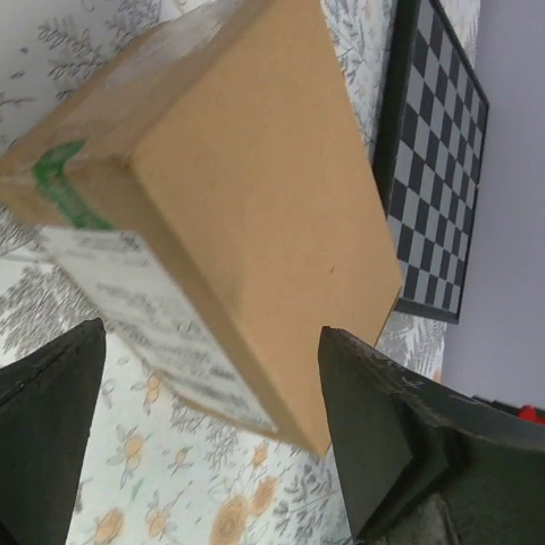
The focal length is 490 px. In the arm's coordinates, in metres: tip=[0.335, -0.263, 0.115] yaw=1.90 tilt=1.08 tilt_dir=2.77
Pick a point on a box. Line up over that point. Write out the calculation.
Box: at (189, 175)
Going straight down, the gripper lands at: (34, 299)
Gap right in the image ≈ -0.001 m
Gap up in the image ≈ 0.049 m
Image right, in the arm's axes = (cos(yaw), sin(yaw)) = (cos(1.90), sin(1.90)) = (-0.323, 0.946)
Image up, in the arm's axes = (-sin(yaw), cos(yaw)) = (-0.946, -0.323)
Move = gap right · image right + gap up · image up = -0.001 · (-0.323, 0.946) + 0.049 · (-0.946, -0.323) = (-0.046, -0.017) m
Target = tip + move = (0.335, -0.263) + (-0.046, -0.017) = (0.289, -0.280) m
Distance to move = √((-0.046)² + (-0.017)²) = 0.049 m
Lined up already (within 0.02 m)? 0.049 ≥ 0.02, so no
